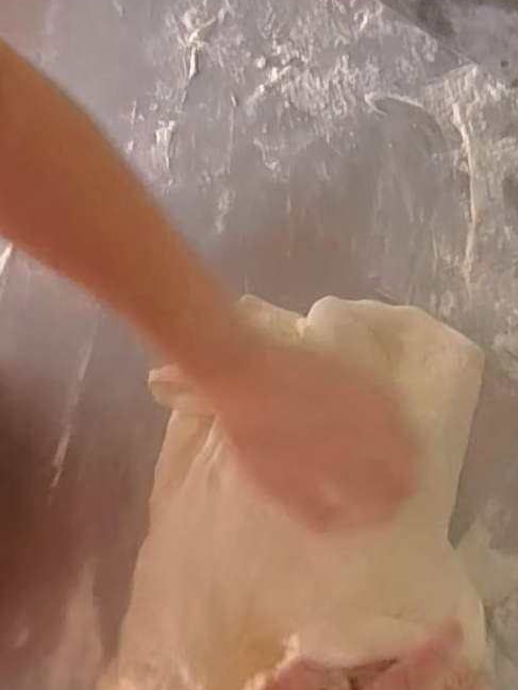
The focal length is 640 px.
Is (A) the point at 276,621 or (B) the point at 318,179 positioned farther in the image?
(B) the point at 318,179

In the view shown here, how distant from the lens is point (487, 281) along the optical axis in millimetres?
506

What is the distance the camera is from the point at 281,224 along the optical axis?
549 mm

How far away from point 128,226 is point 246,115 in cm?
28.1

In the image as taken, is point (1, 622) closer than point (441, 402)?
No

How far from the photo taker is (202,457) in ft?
1.568

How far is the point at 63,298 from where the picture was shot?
1.861ft

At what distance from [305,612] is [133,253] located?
24.2 cm

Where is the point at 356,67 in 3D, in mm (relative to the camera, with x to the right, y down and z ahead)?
(89, -260, 553)

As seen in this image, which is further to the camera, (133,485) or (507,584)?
(133,485)

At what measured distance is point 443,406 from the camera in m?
0.462

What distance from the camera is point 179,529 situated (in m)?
0.472

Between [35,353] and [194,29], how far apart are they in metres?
0.322

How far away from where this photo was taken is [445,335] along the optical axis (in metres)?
0.488

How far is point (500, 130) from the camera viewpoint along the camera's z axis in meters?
0.522

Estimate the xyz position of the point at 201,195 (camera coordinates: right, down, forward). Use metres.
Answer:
(-0.049, -0.135, 0.563)

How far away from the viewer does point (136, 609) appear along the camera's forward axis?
467 mm

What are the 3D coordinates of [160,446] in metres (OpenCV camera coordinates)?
(-0.067, 0.065, 0.522)

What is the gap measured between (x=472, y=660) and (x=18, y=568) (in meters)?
0.324

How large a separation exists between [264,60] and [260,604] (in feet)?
1.438

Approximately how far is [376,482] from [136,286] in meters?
0.155
